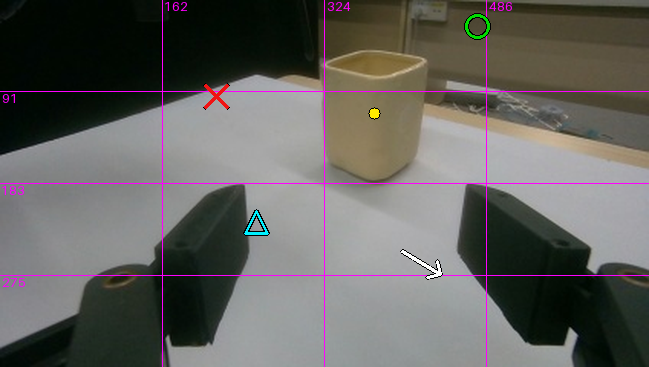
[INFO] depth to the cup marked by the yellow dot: 29.4 centimeters
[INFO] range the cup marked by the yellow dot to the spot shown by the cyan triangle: 14.3 centimeters
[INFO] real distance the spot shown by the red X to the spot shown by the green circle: 128.6 centimeters
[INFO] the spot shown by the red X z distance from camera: 58.7 centimeters
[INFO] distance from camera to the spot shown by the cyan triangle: 29.8 centimeters
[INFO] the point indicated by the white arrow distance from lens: 23.9 centimeters
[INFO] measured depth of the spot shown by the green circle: 140.7 centimeters
